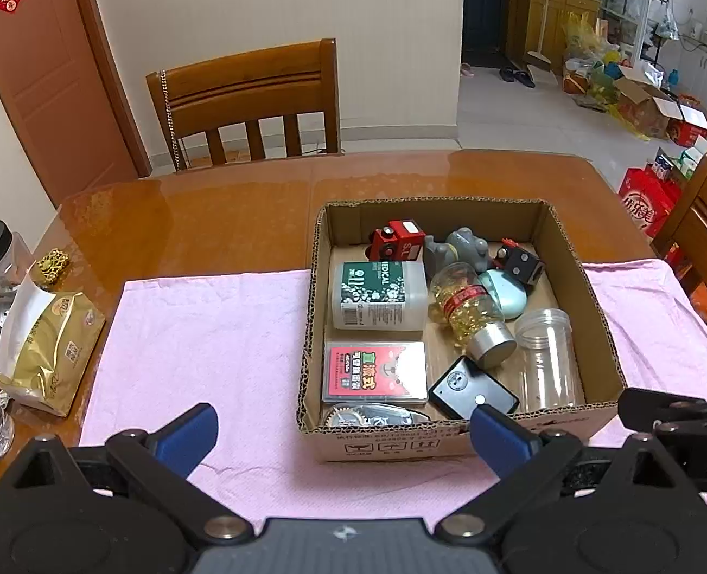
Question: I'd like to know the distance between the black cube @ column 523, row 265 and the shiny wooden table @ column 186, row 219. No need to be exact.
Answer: 17 inches

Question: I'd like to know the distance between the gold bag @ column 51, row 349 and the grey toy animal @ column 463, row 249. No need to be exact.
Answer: 17 inches

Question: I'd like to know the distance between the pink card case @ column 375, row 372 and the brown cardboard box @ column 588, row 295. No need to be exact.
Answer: 8 inches

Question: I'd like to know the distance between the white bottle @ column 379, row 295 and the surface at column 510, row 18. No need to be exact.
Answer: 152 inches

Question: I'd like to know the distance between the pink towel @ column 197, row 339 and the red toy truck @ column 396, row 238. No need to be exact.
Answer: 9 inches

